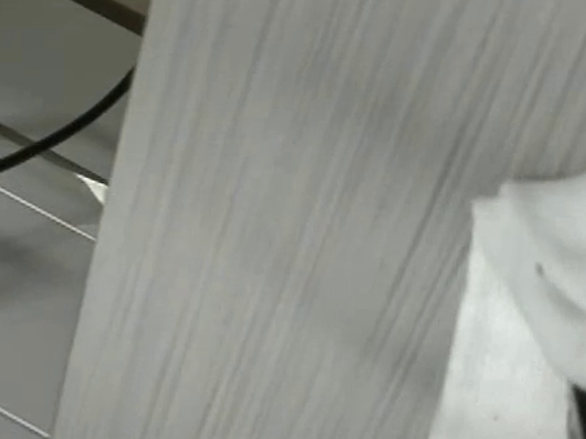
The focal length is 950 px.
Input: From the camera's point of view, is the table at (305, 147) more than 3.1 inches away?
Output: Yes
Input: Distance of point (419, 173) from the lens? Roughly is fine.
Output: Around 7 inches.
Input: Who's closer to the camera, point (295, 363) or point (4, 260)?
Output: Going with point (295, 363).
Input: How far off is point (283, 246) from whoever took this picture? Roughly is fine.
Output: The depth is 8 inches.
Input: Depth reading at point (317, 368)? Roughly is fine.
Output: The camera is 8 inches from point (317, 368).
